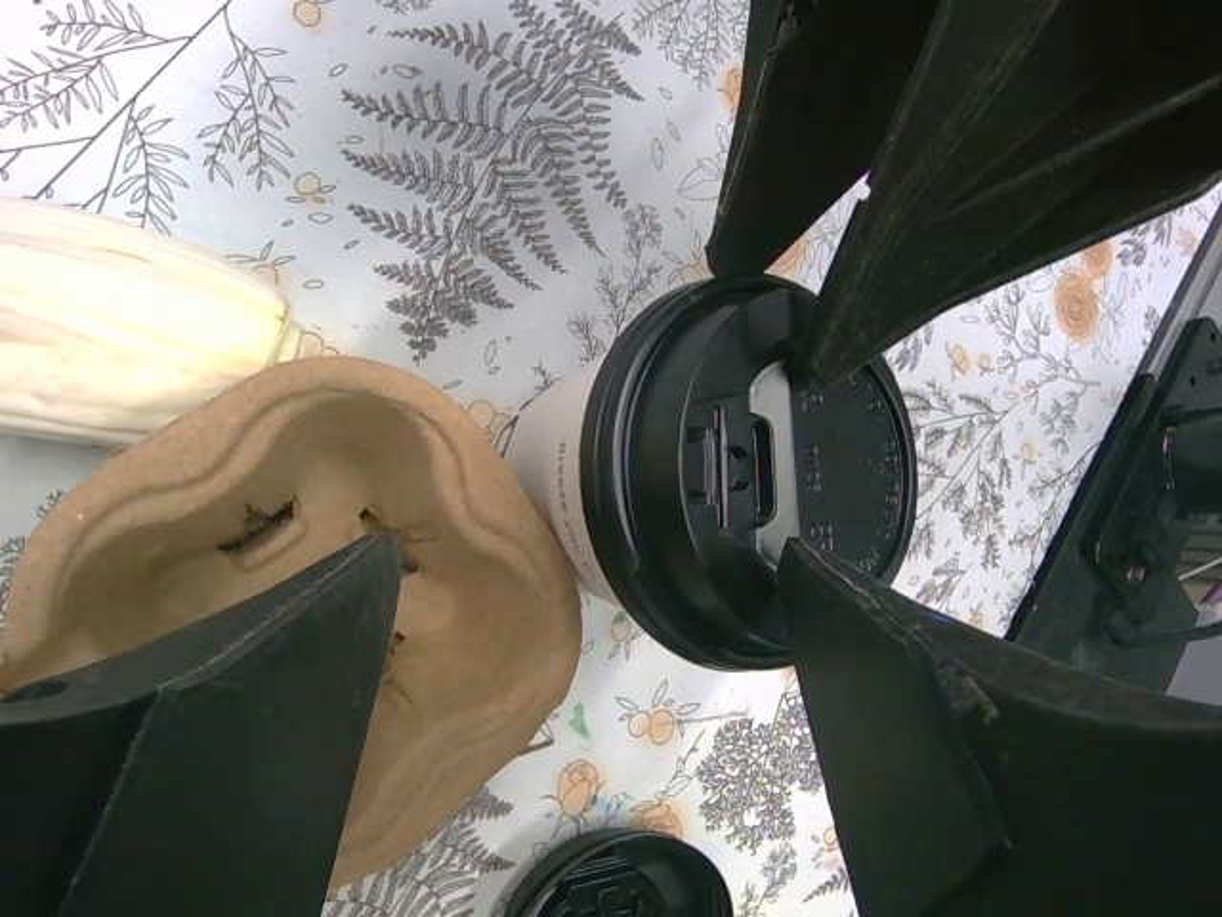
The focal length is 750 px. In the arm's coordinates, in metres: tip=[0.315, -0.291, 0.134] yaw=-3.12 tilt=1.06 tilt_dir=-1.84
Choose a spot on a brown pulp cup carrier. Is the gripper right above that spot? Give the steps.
Brown pulp cup carrier: at (325, 449)
Spot straight below the gripper: (524, 554)
Error right in the picture ≈ -0.042 m
Error up in the picture ≈ 0.026 m
Picture right, in the arm's axes = (cos(yaw), sin(yaw)) = (cos(-3.12), sin(-3.12)) = (-1.000, -0.022)
Picture up, in the arm's axes = (-sin(yaw), cos(yaw)) = (0.022, -1.000)
Move = error right × picture right + error up × picture up = -0.042 × (-1.000, -0.022) + 0.026 × (0.022, -1.000) = (0.043, -0.025) m
New position = tip + move = (0.315, -0.291) + (0.043, -0.025) = (0.358, -0.316) m
Length of the move = √(0.043² + (-0.025)²) = 0.050 m
Lined up (within 0.02 m)? 0.050 ≥ 0.02, so no
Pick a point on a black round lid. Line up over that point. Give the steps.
Black round lid: at (617, 870)
Spot straight below the gripper: (524, 554)
Error right in the picture ≈ 0.068 m
Error up in the picture ≈ -0.111 m
Picture right, in the arm's axes = (cos(yaw), sin(yaw)) = (cos(-3.12), sin(-3.12)) = (-1.000, -0.022)
Picture up, in the arm's axes = (-sin(yaw), cos(yaw)) = (0.022, -1.000)
Move = error right × picture right + error up × picture up = 0.068 × (-1.000, -0.022) + (-0.111) × (0.022, -1.000) = (-0.070, 0.110) m
New position = tip + move = (0.315, -0.291) + (-0.070, 0.110) = (0.245, -0.181) m
Length of the move = √((-0.070)² + 0.110²) = 0.130 m
Lined up before the move (within 0.02 m)? 0.130 ≥ 0.02, so no
